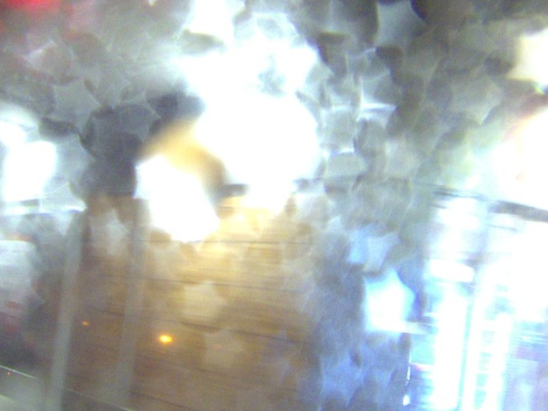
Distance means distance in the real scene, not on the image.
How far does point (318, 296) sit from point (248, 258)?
3.07 feet

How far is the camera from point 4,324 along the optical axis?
9.16 m

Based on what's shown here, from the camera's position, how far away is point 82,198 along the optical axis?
26.8 feet

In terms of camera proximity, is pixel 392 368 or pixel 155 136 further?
pixel 155 136

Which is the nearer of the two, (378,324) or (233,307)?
(378,324)

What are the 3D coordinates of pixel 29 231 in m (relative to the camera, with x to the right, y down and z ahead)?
(-3.15, 0.30, 9.16)

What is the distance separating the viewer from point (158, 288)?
6.99 m

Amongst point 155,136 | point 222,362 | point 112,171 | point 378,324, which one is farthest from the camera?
point 112,171

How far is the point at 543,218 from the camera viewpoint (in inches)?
235

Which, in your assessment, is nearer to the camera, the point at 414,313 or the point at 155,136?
the point at 414,313

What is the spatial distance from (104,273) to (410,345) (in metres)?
3.75

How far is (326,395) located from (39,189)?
537 cm

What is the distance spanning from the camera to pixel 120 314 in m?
7.34

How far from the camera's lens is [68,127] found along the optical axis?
27.2 ft

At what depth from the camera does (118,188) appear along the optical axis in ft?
25.4

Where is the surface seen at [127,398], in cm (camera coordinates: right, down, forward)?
(-146, 184, 696)

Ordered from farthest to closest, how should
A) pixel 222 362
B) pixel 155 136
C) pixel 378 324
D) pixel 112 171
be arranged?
pixel 112 171 → pixel 155 136 → pixel 222 362 → pixel 378 324

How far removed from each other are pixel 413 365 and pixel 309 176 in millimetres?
1598

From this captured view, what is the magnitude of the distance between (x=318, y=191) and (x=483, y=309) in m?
1.50

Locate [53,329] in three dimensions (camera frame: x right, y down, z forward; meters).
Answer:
(-2.55, 1.36, 8.07)

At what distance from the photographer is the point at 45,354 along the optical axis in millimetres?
8153

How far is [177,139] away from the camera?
7.14m

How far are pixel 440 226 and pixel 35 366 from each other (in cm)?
534
